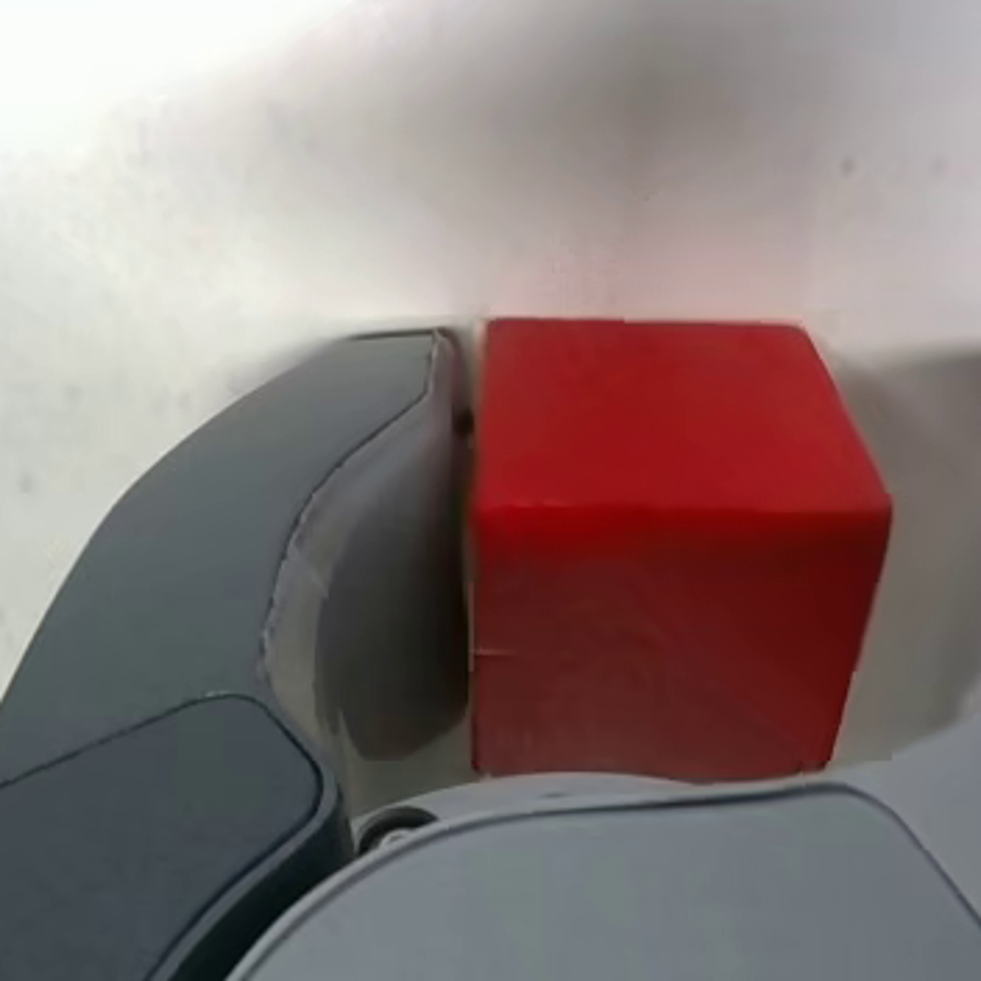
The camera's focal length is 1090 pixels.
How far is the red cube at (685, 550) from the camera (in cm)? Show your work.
Physical size ≈ 3.9 cm
Edges: (471, 545), (883, 555)
Size in pixels = √((883 − 471)² + (555 − 545)²) = 412 px
Distance = focal length × physical size / size in pixels = 1090 × 3.9 / 412 = 10.3 cm
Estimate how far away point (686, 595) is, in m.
0.106
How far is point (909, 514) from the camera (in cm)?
14.9
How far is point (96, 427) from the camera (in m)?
0.148
